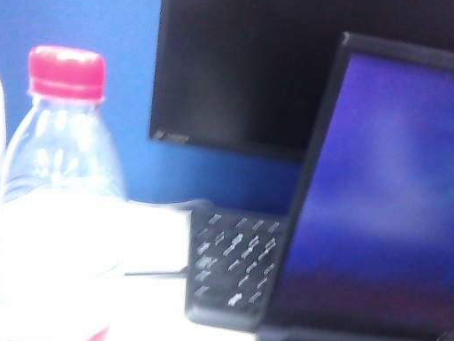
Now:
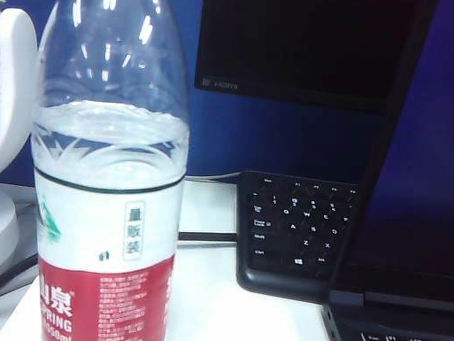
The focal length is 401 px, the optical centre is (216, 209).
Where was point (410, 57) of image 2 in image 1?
[315, 146]
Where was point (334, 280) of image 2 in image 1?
[264, 317]
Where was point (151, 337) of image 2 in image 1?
out of view
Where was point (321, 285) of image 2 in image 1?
[256, 318]
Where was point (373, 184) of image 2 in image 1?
[291, 242]
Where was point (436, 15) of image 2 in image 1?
[335, 115]
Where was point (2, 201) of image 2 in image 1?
out of view
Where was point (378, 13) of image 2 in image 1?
[309, 79]
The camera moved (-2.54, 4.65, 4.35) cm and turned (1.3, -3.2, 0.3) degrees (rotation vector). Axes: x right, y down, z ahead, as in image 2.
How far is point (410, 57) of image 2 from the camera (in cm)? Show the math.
Same point in image 1: (315, 146)
Lens distortion: small
Without the rotation = (315, 146) rotated by (-1.3, 3.2, -0.3) degrees = (338, 154)
Shift in y = 154 - 57 = 97 px
Pixels from centre = 154 - 209 = -55 px
Depth = (focal length * move down - pixels from centre * move ahead) / shift = (401 * 4.65 - (-55) * 4.35) / 97 = (1864.65 - (-239.25)) / 97 = 2103.9 / 97 = 21.7 cm
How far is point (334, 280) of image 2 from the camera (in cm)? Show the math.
Same point in image 1: (264, 317)
Lens distortion: small
Without the rotation = (264, 317) rotated by (-1.3, 3.2, -0.3) degrees = (288, 327)
Shift in y = 327 - 280 = 47 px
Pixels from centre = 327 - 209 = 118 px
Depth = (focal length * move down - pixels from centre * move ahead) / shift = (401 * 4.65 - 118 * 4.35) / 47 = (1864.65 - 513.3) / 47 = 1351.35 / 47 = 28.8 cm
